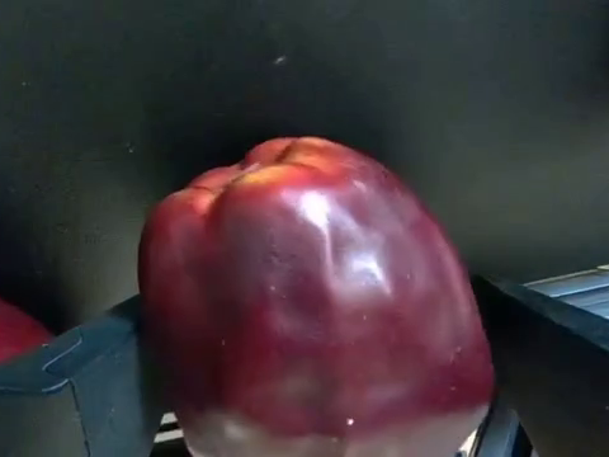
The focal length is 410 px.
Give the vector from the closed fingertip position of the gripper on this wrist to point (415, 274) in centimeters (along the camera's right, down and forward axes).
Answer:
(0.8, -1.1, -3.8)

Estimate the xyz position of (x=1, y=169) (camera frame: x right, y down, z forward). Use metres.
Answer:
(-0.060, -0.012, 0.081)

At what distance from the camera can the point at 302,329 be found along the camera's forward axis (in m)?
0.066

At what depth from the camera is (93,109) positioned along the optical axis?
0.078m

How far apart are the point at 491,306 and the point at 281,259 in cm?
5.9

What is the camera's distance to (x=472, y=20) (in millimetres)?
83

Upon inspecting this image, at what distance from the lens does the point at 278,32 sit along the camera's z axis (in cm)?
7.6

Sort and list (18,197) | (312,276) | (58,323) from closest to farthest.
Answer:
(312,276), (18,197), (58,323)

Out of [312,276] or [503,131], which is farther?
[503,131]

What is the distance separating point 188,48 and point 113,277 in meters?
0.062

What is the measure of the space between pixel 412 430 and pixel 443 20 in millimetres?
78

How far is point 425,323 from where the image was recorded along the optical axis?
0.234 ft

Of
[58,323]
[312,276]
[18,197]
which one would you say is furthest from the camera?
[58,323]

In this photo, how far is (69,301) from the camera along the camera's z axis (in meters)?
0.109

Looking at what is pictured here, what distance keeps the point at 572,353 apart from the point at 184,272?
70 mm

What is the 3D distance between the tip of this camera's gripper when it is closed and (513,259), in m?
0.068

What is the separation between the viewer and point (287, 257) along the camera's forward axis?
0.066 metres

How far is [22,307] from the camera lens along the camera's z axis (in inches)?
4.23

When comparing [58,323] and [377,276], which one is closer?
[377,276]

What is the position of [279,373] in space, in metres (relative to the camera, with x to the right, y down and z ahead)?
(-0.004, 0.024, 0.067)

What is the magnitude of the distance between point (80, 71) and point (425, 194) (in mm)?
85

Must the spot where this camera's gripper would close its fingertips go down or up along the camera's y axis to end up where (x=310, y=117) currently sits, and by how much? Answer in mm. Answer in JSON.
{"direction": "up", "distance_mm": 43}

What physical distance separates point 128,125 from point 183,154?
0.012 metres

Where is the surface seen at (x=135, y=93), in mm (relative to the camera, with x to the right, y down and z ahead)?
(-32, -26, 78)

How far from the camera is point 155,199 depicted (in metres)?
0.095

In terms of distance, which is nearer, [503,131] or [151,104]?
[151,104]

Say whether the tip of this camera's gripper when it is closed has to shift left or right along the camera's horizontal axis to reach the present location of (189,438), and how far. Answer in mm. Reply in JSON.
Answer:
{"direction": "left", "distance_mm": 33}
